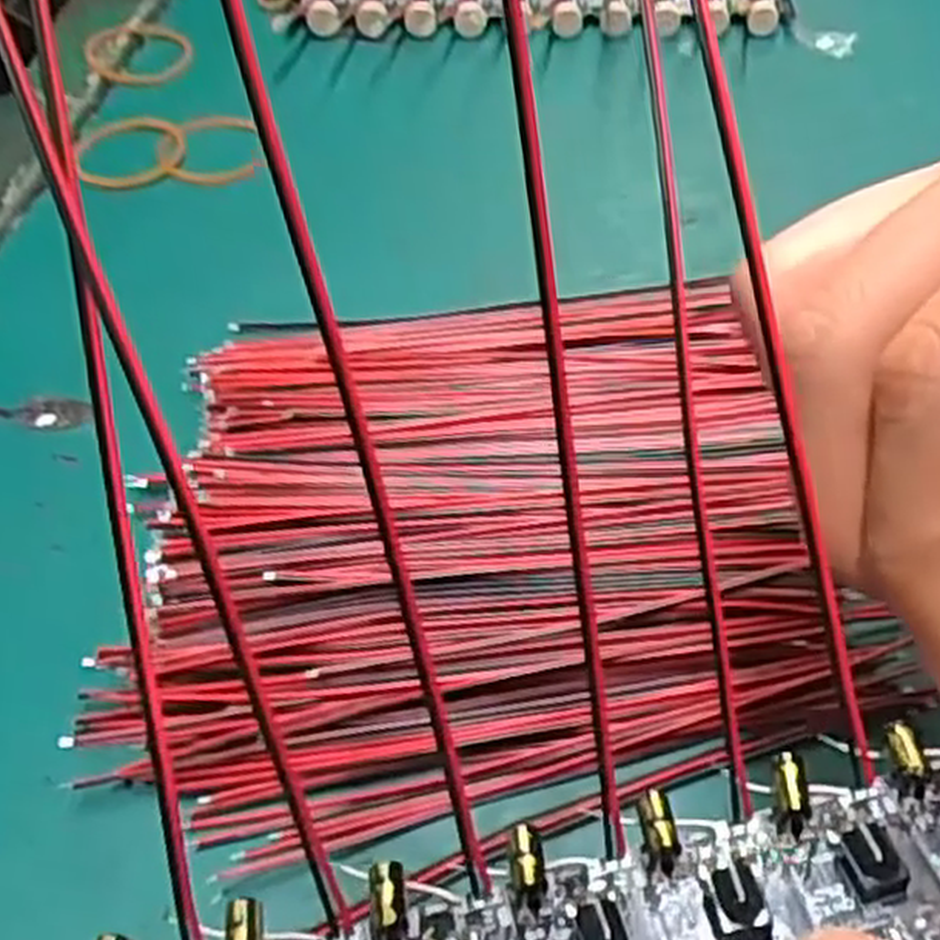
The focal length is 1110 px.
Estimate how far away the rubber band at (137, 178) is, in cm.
31.8
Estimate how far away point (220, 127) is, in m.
0.319
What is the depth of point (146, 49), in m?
0.348
